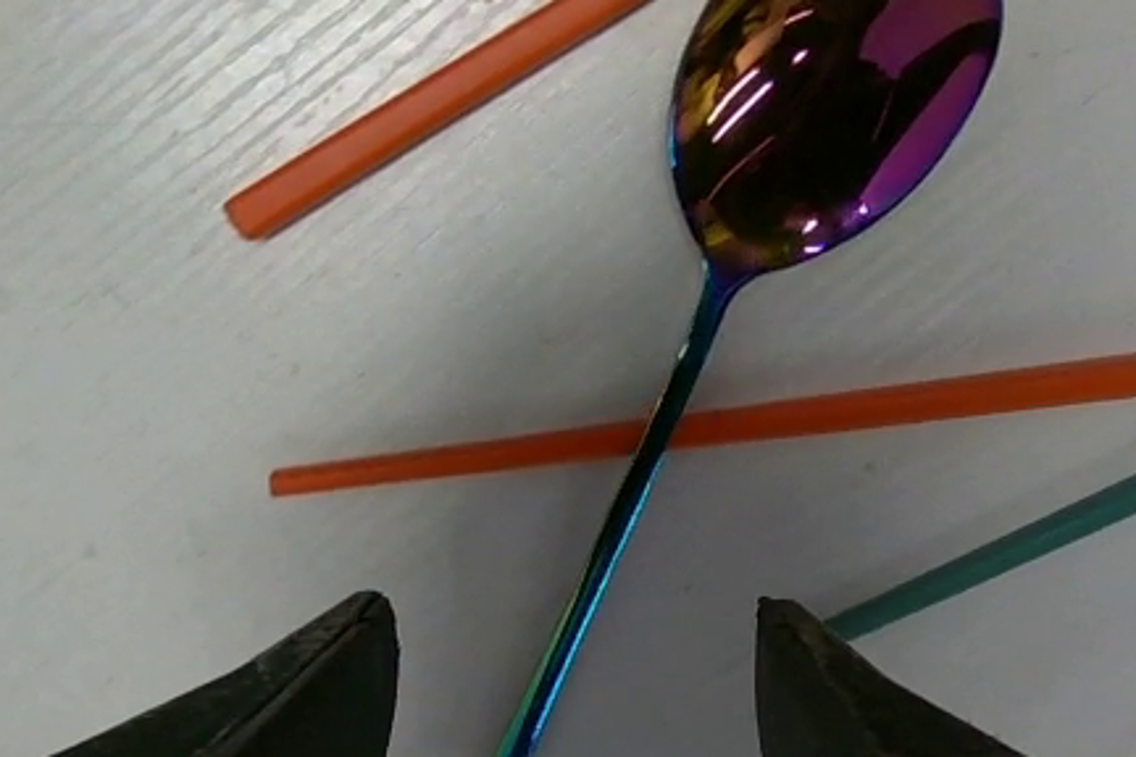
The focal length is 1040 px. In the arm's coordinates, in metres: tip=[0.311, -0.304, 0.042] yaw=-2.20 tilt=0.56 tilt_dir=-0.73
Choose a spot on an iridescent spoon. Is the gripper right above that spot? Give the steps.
Iridescent spoon: pixel (834, 67)
Where the gripper would land: (568, 544)
Gap right in the image ≈ 0.035 m
Gap up in the image ≈ 0.074 m
Image right, in the arm's axes = (cos(yaw), sin(yaw)) = (cos(-2.20), sin(-2.20)) = (-0.589, -0.808)
Image up, in the arm's axes = (-sin(yaw), cos(yaw)) = (0.808, -0.589)
Move = gap right × image right + gap up × image up = 0.035 × (-0.589, -0.808) + 0.074 × (0.808, -0.589) = (0.039, -0.072) m
Target = tip + move = (0.311, -0.304) + (0.039, -0.072) = (0.350, -0.376) m
Length of the move = √(0.039² + (-0.072)²) = 0.082 m
Lined up (within 0.02 m)? 0.082 ≥ 0.02, so no
